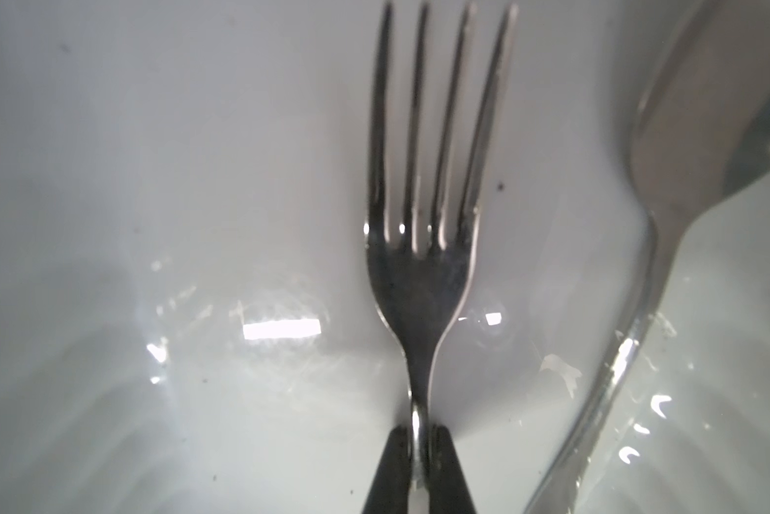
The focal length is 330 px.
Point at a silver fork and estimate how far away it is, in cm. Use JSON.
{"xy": [418, 270], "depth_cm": 7.0}
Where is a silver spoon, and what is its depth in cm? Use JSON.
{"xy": [713, 137], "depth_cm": 5.6}
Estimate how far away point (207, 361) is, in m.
0.084
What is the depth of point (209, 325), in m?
0.078
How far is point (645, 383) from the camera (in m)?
0.090
